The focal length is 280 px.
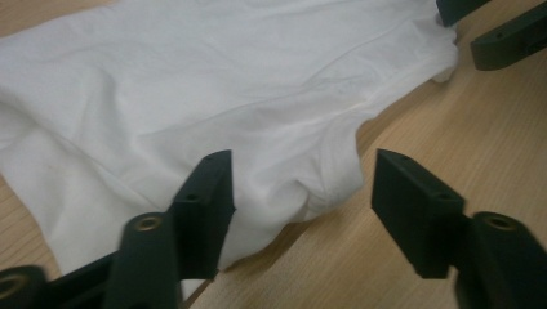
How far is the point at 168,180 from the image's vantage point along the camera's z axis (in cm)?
11.9

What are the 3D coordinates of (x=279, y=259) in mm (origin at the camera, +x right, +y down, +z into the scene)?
(2, 48, 128)

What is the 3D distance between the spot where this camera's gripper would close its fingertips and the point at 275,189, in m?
0.013

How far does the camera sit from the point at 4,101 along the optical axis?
0.172 m

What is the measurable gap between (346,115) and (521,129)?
11.1 centimetres

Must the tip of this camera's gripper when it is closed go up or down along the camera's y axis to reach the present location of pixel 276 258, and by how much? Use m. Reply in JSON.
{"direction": "down", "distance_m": 0.040}

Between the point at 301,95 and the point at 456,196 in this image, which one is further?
the point at 301,95

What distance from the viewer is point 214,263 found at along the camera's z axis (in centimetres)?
7.5

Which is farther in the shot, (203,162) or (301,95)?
(301,95)

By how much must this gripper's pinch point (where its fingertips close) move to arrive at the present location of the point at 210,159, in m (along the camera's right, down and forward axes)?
(-0.030, -0.006, -0.021)

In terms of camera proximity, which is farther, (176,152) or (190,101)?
(190,101)

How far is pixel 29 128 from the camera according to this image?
0.163 m

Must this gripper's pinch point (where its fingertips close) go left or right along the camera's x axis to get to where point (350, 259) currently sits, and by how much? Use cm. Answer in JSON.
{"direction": "right", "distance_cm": 2.6}

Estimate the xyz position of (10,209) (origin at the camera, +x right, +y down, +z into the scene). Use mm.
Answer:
(-130, 27, 138)

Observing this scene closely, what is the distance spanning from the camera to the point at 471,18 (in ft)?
0.760

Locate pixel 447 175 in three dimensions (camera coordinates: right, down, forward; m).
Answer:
(0.095, 0.012, 0.152)

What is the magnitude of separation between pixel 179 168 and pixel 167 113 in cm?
5.9

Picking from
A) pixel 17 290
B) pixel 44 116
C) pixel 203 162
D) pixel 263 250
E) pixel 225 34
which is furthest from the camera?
pixel 225 34

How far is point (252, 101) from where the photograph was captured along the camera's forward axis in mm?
175

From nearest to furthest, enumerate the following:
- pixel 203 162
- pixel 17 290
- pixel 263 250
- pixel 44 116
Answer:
pixel 17 290 < pixel 203 162 < pixel 263 250 < pixel 44 116

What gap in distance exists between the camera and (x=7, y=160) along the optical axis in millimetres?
152

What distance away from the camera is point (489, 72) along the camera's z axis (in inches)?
7.77

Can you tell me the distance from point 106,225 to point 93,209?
0.041 feet

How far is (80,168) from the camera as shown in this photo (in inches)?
5.90

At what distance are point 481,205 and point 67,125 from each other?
231 millimetres

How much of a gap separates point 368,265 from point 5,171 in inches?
7.55

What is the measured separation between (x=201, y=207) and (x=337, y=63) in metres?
0.157
